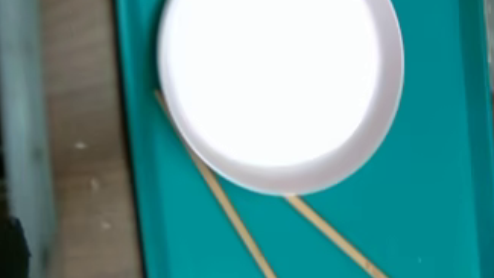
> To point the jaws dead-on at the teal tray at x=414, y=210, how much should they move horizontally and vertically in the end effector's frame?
right: 12.4 cm / down: 21.4 cm
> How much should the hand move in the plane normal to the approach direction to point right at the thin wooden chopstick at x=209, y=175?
left: 3.9 cm / down: 14.3 cm
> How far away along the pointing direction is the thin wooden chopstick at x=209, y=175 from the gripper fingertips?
20.3 cm
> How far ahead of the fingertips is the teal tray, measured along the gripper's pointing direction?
24.7 cm
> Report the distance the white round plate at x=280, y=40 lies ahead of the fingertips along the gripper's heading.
25.8 cm
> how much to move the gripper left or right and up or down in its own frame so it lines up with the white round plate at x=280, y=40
right: 1.0 cm / down: 6.5 cm
